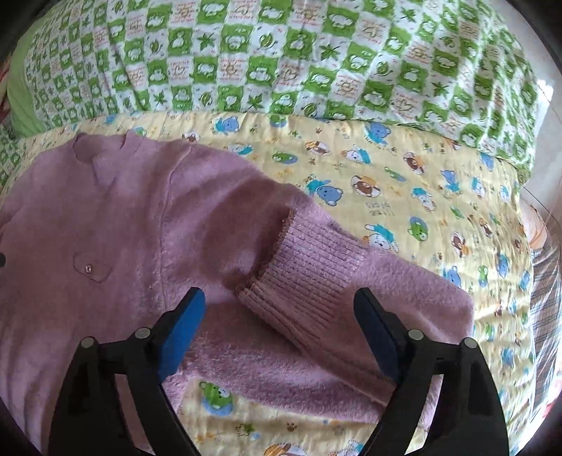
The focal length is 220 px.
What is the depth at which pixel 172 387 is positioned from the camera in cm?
11.1

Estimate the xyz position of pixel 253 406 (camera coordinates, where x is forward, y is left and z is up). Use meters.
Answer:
(0.114, 0.018, -0.123)

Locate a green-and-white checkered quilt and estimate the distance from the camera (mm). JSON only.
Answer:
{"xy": [281, 60], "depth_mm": 212}

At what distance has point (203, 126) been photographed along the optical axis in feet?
0.850

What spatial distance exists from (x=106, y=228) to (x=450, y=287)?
0.334 meters

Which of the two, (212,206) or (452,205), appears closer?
(212,206)

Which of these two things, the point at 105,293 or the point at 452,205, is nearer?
the point at 105,293

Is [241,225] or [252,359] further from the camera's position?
[241,225]

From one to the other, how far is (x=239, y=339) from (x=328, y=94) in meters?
0.289

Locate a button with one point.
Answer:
(90, 268)

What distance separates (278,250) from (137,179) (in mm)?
179

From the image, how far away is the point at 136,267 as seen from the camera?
159 millimetres

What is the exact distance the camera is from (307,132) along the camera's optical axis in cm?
25.1

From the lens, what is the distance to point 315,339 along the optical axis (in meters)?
0.120

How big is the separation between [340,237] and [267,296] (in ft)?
0.215

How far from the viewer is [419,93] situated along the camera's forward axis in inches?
7.35

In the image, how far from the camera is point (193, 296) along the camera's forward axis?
0.096 meters

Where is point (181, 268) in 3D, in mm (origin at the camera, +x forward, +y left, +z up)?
(158, 77, -29)

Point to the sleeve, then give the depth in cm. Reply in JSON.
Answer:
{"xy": [421, 302], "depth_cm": 13.7}

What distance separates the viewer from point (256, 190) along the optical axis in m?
0.178
